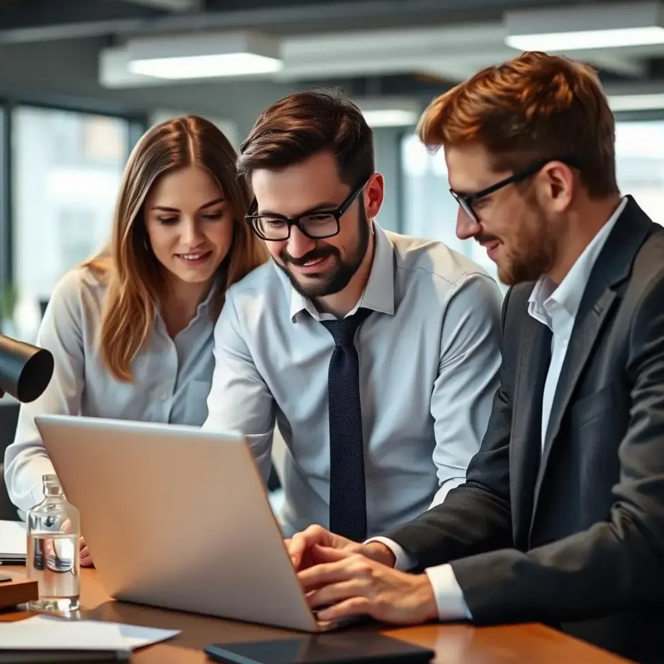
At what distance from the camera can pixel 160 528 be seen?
1.65m

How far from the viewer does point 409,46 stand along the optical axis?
8162 mm

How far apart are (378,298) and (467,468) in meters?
0.43

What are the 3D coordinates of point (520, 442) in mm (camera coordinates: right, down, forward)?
(295, 173, 1918)

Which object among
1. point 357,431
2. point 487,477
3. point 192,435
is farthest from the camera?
point 357,431

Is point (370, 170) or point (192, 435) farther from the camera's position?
point (370, 170)

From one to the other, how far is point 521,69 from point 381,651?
92 centimetres

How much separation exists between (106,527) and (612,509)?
2.32 feet

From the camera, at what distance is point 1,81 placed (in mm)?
8780

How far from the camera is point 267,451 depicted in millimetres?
2572

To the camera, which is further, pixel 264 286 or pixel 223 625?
pixel 264 286

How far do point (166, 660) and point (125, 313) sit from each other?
4.34 ft

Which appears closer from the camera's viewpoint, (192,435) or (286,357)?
(192,435)

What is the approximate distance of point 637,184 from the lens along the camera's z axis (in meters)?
11.9

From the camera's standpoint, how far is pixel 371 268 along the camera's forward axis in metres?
2.44

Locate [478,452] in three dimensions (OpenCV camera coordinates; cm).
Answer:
(25, 21, 210)

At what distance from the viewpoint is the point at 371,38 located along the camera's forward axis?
8085 mm

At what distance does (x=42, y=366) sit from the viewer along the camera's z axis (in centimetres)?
165

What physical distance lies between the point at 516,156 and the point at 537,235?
0.12 m

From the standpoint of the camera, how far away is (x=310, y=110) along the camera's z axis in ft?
7.71

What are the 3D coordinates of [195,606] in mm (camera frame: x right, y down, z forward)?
(-190, 383, 1706)

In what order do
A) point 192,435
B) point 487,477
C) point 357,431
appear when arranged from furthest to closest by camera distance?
1. point 357,431
2. point 487,477
3. point 192,435

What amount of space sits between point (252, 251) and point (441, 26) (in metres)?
5.72
